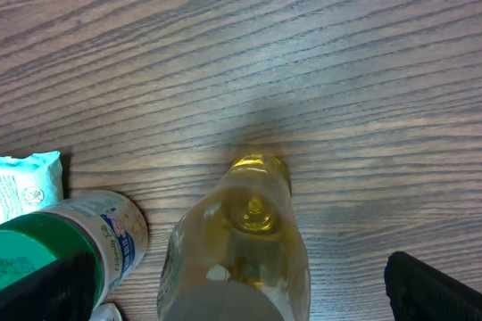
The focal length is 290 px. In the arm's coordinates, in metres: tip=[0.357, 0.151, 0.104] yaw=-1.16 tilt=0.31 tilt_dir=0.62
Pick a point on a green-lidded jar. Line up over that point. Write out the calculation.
Green-lidded jar: at (28, 254)
Going straight down, the gripper lands at: (258, 189)
Offset right in the image ~ -0.104 m
Offset up in the image ~ -0.015 m
Image right, in the arm's axes = (cos(yaw), sin(yaw)) = (cos(-1.16), sin(-1.16)) = (0.399, -0.917)
Image up, in the arm's axes = (-sin(yaw), cos(yaw)) = (0.917, 0.399)
Move = offset right * image right + offset up * image up = -0.104 * (0.399, -0.917) + (-0.015) * (0.917, 0.399) = (-0.055, 0.089) m
New position = tip + move = (0.357, 0.151) + (-0.055, 0.089) = (0.302, 0.240) m
Length of the move = sqrt((-0.055)**2 + 0.089**2) = 0.105 m
Lined up already (within 0.02 m)? 0.105 >= 0.02, so no
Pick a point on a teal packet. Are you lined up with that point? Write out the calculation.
Teal packet: at (9, 182)
Going straight down, the gripper lands at: (258, 189)
Offset right in the image ~ -0.164 m
Offset up in the image ~ 0.006 m
Image right, in the arm's axes = (cos(yaw), sin(yaw)) = (cos(-1.16), sin(-1.16)) = (0.399, -0.917)
Image up, in the arm's axes = (-sin(yaw), cos(yaw)) = (0.917, 0.399)
Move = offset right * image right + offset up * image up = -0.164 * (0.399, -0.917) + 0.006 * (0.917, 0.399) = (-0.060, 0.153) m
New position = tip + move = (0.357, 0.151) + (-0.060, 0.153) = (0.297, 0.304) m
Length of the move = sqrt((-0.060)**2 + 0.153**2) = 0.164 m
Lined up (within 0.02 m)? 0.164 >= 0.02, so no
